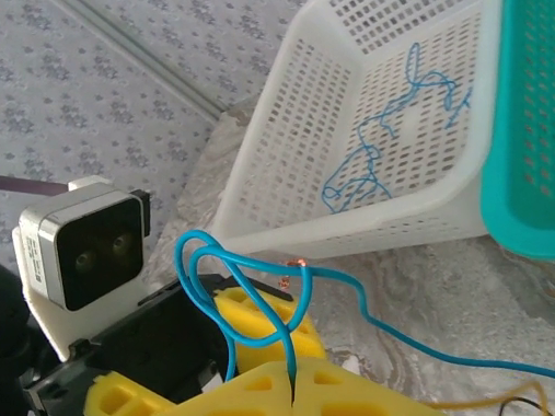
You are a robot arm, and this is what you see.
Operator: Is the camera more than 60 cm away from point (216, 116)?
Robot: Yes.
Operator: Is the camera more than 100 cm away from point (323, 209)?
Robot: No.
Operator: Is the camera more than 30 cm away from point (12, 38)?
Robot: Yes.
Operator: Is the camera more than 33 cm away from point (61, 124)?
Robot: Yes.
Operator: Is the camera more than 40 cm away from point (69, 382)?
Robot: No.
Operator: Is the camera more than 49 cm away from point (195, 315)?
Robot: No.
